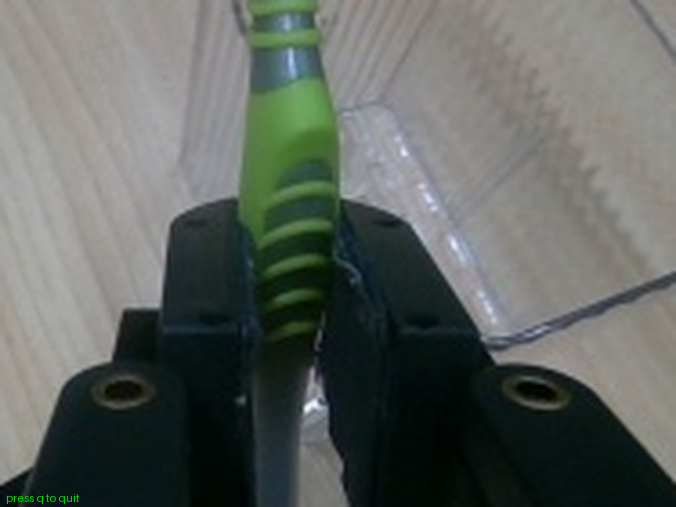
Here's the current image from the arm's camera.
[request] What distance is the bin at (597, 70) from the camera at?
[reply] 21.1 cm
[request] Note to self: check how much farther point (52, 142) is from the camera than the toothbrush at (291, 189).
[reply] 13.9 cm
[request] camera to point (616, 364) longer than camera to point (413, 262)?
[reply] yes
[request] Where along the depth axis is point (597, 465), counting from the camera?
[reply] 6.8 cm
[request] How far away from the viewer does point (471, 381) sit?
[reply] 7.8 cm
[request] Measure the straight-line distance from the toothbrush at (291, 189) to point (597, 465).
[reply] 4.4 cm
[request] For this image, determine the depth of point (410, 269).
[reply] 9.0 cm
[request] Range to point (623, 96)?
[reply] 20.6 cm
